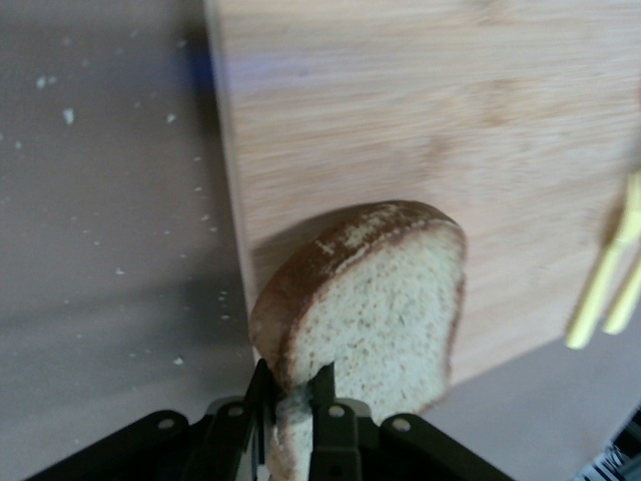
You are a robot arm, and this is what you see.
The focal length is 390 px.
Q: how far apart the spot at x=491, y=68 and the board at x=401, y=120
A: About 4.2 cm apart.
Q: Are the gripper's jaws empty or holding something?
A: Holding something
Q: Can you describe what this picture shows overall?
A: A black gripper reaches in from the bottom edge and holds a thick piece of bread with a brown crust. Behind it is a pale wooden board on a grey surface scattered with small white crumbs. Part of a yellow object with two prongs or handles shows at the right edge.
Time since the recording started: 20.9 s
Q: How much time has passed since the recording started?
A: 20.9 s
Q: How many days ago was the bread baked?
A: Can't tell from the photo
